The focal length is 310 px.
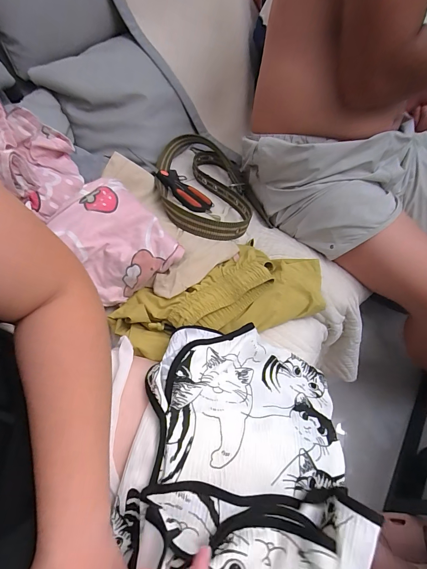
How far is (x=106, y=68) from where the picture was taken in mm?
647

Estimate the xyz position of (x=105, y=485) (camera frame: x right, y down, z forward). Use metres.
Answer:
(-0.087, 0.161, 0.247)

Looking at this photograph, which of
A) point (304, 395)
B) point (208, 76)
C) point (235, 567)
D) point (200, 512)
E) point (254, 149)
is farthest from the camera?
point (208, 76)

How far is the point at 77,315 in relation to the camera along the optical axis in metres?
0.267

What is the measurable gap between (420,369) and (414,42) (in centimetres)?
75.9

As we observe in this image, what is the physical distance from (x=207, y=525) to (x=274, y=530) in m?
0.063

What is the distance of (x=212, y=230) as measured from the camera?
0.535 metres

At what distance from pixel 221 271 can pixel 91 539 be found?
1.178 feet

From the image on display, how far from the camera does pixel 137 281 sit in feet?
1.555

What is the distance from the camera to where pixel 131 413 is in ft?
1.129

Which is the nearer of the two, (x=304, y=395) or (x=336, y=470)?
(x=336, y=470)

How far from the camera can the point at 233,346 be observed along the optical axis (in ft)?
1.325

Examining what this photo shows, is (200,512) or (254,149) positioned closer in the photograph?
(200,512)

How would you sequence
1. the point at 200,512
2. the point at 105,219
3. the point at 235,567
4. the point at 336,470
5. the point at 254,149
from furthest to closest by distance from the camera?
the point at 254,149 → the point at 105,219 → the point at 336,470 → the point at 200,512 → the point at 235,567

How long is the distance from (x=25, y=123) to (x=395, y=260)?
2.149 feet

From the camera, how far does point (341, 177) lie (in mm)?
563

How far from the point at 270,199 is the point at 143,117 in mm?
337

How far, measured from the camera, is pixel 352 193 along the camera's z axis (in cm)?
53.9

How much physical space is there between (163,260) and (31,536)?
0.332 metres

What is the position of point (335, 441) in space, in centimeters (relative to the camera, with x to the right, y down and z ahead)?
(14.6, 18.8, 36.9)

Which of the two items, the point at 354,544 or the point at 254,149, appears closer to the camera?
the point at 354,544

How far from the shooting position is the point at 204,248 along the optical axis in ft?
1.722

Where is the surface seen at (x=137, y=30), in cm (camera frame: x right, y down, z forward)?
(-16.5, -55.5, 67.2)
